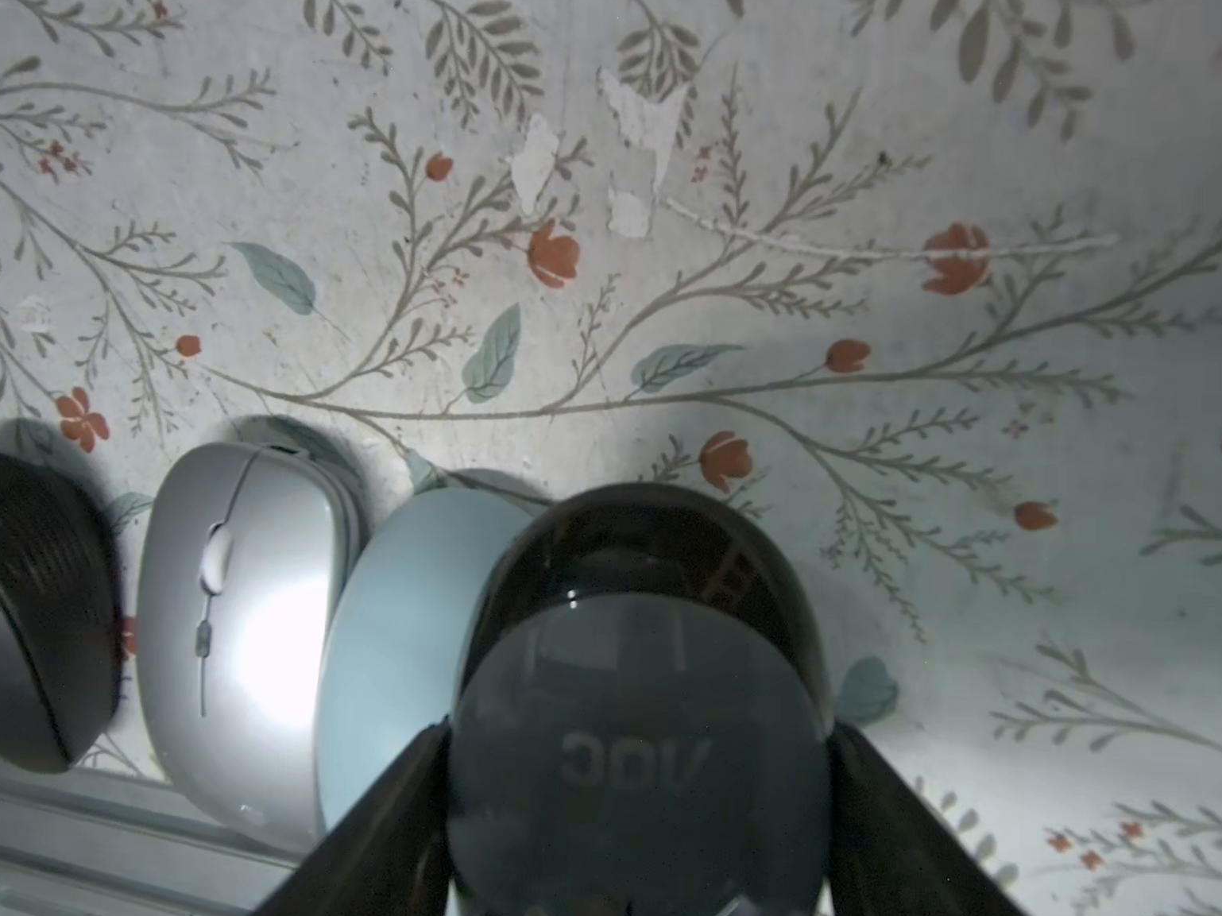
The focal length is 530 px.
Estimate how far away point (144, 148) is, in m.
0.139
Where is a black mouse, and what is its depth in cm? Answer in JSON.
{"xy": [13, 697], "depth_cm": 15.0}
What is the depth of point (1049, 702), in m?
0.115
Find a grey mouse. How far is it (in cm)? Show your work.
Location: (252, 545)
Edge pixels: (216, 819), (266, 446)
Size in the image = sqrt((266 - 216)^2 + (819 - 446)^2) = 376 px
Physical size ≈ 9.7 cm
Depth = focal length * physical size / size in the image = 530 * 9.7 / 376 = 13.7 cm
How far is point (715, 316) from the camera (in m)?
0.116
